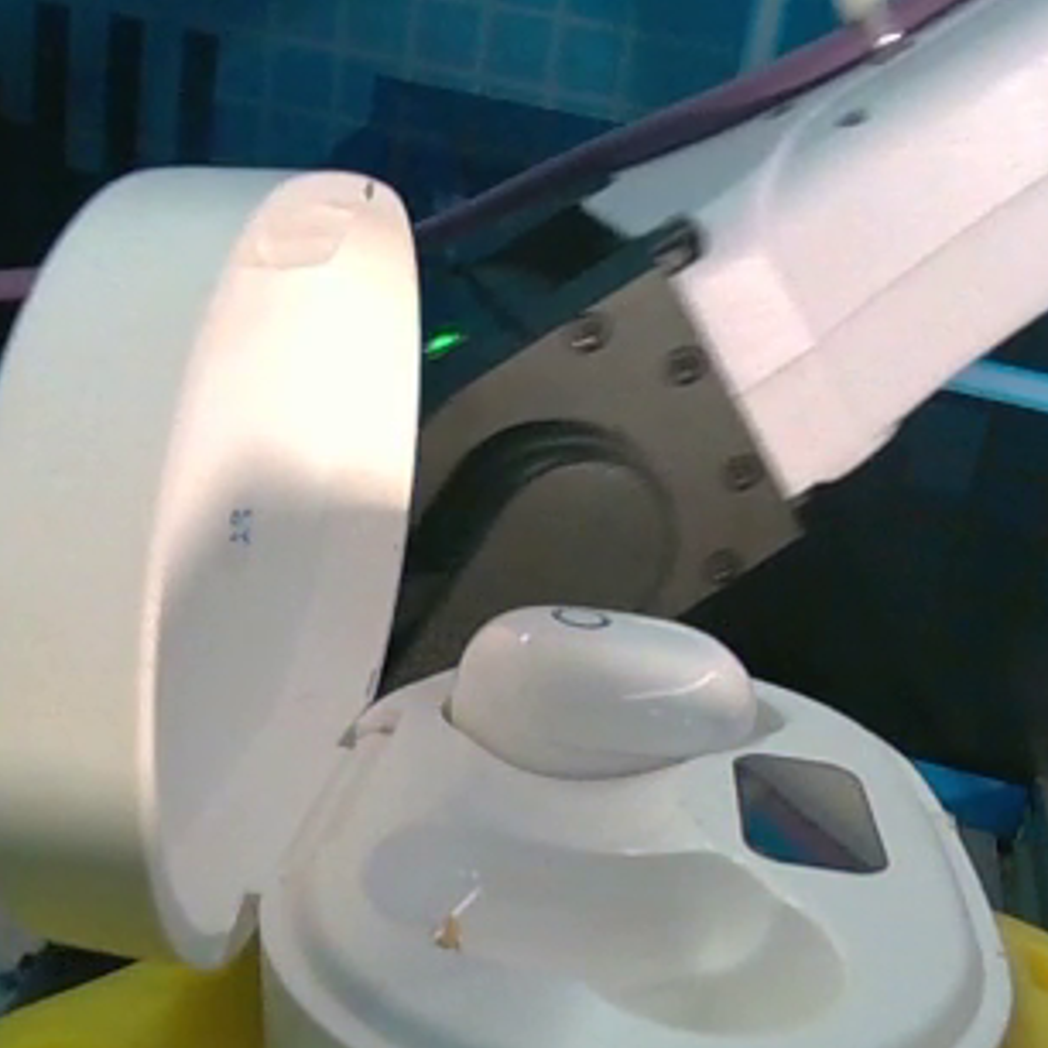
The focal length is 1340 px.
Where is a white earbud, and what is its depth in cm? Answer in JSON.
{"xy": [563, 690], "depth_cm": 7.9}
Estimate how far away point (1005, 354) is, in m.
0.66
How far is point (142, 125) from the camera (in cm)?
71.8
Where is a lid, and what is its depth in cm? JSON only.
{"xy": [83, 655], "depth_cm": 5.3}
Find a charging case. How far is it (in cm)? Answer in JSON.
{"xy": [631, 1039], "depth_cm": 5.7}
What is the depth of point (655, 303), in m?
0.21
